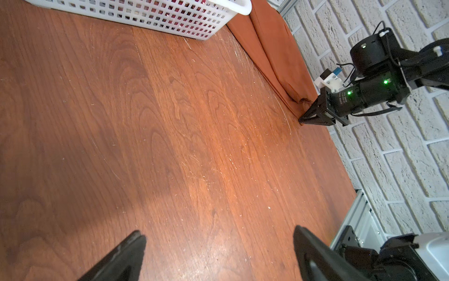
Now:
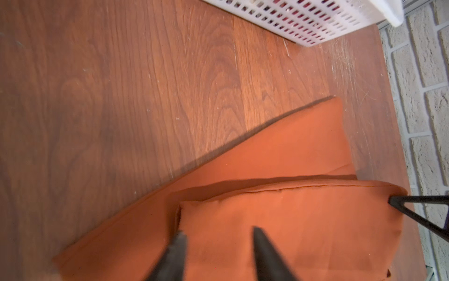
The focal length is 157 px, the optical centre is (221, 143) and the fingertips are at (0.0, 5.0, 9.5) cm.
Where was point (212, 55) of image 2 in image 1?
[117, 56]
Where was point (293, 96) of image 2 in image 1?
[200, 77]
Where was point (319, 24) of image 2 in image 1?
[198, 22]
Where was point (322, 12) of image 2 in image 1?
[191, 13]
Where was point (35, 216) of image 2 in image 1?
out of view
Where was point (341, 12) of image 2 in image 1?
[205, 11]
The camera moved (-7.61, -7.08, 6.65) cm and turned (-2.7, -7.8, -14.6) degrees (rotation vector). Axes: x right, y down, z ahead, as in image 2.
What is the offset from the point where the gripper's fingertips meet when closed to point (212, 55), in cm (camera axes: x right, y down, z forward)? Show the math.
Match in image 1: (117, 56)
Lens distortion: small
Without the rotation = (117, 56) rotated by (2.7, 7.8, 14.6) degrees = (167, 32)
Disparity in x = 167 − 212 = -45 px
Pixels from centre = 167 − 221 = -54 px
Depth = (focal length × move right − pixels from centre × move ahead) ÷ disparity = (157 × (-7.61) − (-54) × 6.65) ÷ (-45) = (-1194.77 − (-359.1)) ÷ (-45) = -835.67 ÷ (-45) = 18.6 cm
Right of the camera ≈ -1.0 cm
Down from the camera ≈ -9.8 cm
From the fingertips = (right, down, depth) − fingertips = (-1.0, -9.8, 18.6) − (0.0, 5.0, 9.5) = (-1.0, -14.8, 9.1) cm
Between the fingers? no
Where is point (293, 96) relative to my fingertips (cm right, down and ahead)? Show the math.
Match in image 1: (200, 77)
Lens distortion: small
Without the rotation = (200, 77) rotated by (2.7, 7.8, 14.6) degrees = (240, 68)
Disparity in x = 240 − 293 = -53 px
Pixels from centre = 240 − 221 = 19 px
Depth = (focal length × move right − pixels from centre × move ahead) ÷ disparity = (157 × (-7.61) − 19 × 6.65) ÷ (-53) = (-1194.77 − 126.35) ÷ (-53) = -1321.12 ÷ (-53) = 24.9 cm
Right of the camera ≈ 11.4 cm
Down from the camera ≈ -7.1 cm
From the fingertips = (right, down, depth) − fingertips = (11.4, -7.1, 24.9) − (0.0, 5.0, 9.5) = (11.4, -12.1, 15.4) cm
Between the fingers? no
